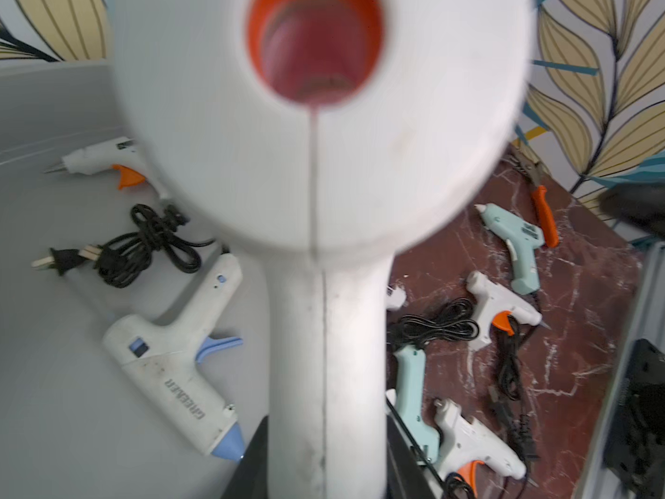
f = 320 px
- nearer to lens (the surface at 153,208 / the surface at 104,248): The surface at 104,248
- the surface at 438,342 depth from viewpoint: 41cm
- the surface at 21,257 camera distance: 32cm
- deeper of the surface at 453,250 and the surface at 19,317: The surface at 453,250
